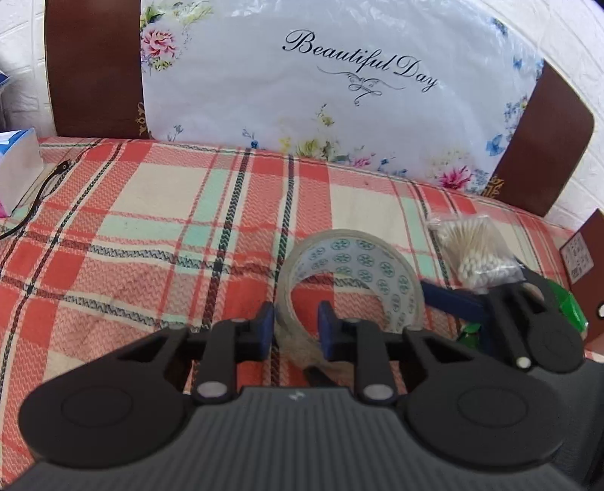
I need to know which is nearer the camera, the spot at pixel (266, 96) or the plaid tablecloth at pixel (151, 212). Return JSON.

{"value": "plaid tablecloth at pixel (151, 212)"}

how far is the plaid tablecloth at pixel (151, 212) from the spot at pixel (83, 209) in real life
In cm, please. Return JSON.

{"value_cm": 7.1}

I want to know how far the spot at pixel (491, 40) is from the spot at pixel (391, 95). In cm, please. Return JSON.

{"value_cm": 15.2}

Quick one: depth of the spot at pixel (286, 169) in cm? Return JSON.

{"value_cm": 28.3}

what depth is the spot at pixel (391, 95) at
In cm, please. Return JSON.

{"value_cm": 26.2}

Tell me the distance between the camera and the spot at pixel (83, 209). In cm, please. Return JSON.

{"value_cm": 19.8}

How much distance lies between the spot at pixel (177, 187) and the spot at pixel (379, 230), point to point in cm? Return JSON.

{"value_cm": 18.6}

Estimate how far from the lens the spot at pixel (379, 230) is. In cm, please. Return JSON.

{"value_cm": 24.5}

